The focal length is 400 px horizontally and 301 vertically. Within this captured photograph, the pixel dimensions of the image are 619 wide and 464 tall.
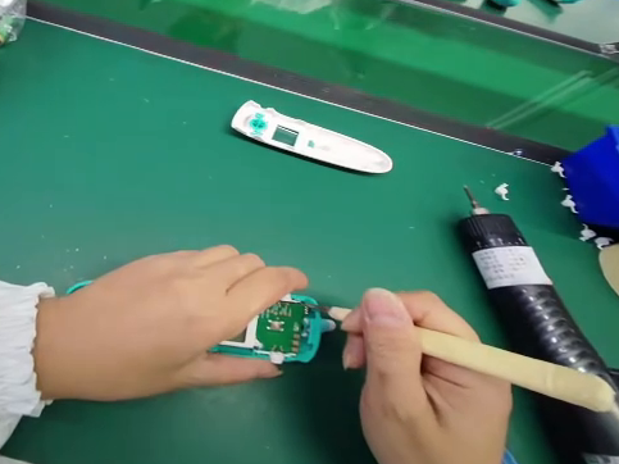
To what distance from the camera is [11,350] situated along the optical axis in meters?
0.158

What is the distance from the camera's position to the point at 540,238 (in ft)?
1.286

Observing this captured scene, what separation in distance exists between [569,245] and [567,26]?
2.255ft

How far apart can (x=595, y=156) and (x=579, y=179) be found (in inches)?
1.19

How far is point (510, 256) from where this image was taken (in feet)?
1.069

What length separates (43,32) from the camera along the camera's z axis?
265mm

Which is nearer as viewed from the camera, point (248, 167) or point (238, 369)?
point (238, 369)

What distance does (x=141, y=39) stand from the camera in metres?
0.306

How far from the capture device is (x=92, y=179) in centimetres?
24.5

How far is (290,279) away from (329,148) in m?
0.167

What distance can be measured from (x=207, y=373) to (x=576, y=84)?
0.765 meters

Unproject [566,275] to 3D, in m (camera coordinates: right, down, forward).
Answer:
(0.184, 0.033, 0.394)

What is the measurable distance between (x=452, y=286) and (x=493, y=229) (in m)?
0.060

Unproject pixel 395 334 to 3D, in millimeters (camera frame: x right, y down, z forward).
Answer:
(31, 51, 204)

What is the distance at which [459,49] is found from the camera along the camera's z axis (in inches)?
24.85

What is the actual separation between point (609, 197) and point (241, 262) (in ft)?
1.077

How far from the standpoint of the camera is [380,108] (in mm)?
385

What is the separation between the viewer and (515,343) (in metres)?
0.324

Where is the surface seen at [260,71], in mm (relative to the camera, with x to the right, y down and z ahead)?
(-39, -192, 339)
